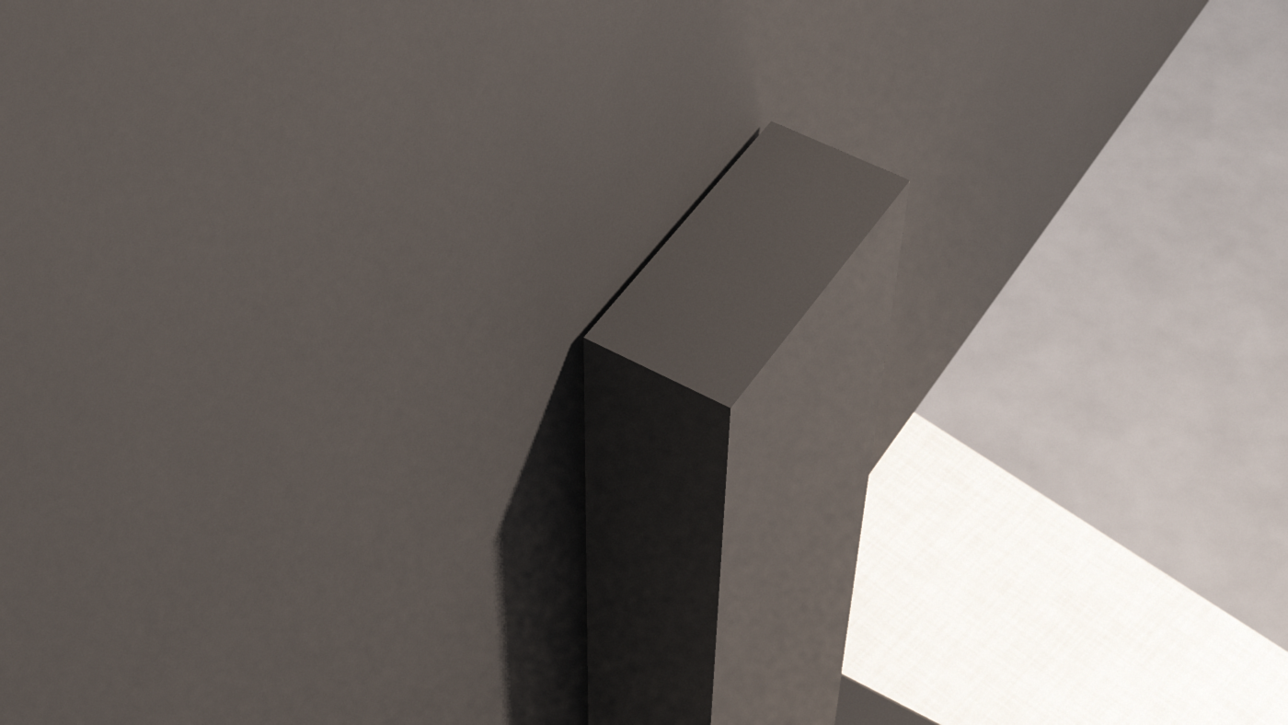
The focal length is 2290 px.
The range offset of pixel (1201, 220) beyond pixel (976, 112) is 1571 millimeters.
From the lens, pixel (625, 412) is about 341 millimeters away.
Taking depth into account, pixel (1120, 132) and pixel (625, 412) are 1848 millimeters apart.
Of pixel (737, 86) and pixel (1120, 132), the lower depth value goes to pixel (737, 86).
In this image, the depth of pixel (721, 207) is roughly 352 millimeters.
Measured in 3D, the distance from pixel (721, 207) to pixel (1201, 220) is 1766 millimeters.
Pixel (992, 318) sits 1965 millimeters from the camera.
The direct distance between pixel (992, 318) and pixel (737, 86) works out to 1640 millimeters.
